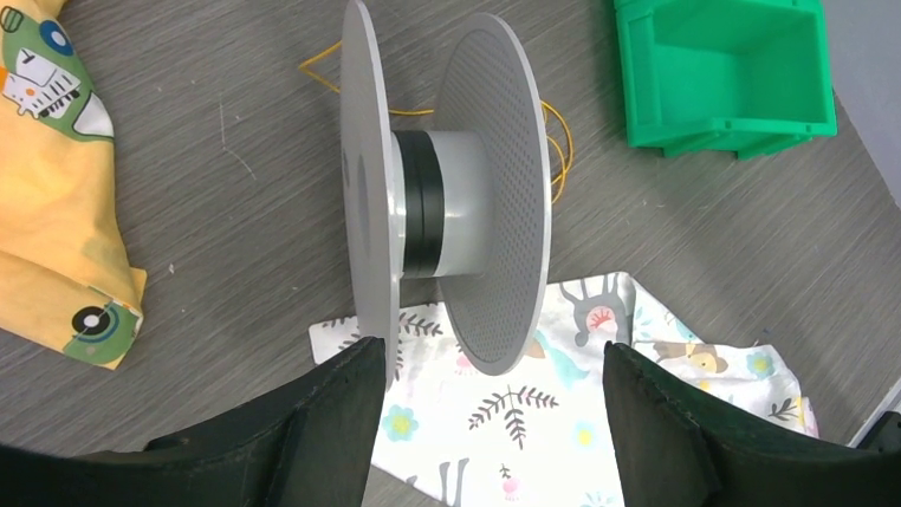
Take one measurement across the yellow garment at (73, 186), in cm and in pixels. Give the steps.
Physical size ≈ 18.2 cm
Opposite edges: (73, 49), (73, 356)
Size in the image = 356 - 49 = 307 px
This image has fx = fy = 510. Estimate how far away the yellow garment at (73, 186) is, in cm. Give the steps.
Depth = focal length · physical size / size in the image = 510 · 18.2 / 307 = 30.2 cm
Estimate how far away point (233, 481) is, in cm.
6.4
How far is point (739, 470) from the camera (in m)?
0.063
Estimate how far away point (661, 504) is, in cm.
9.3
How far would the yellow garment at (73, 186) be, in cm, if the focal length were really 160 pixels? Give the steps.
Depth = focal length · physical size / size in the image = 160 · 18.2 / 307 = 9.5 cm
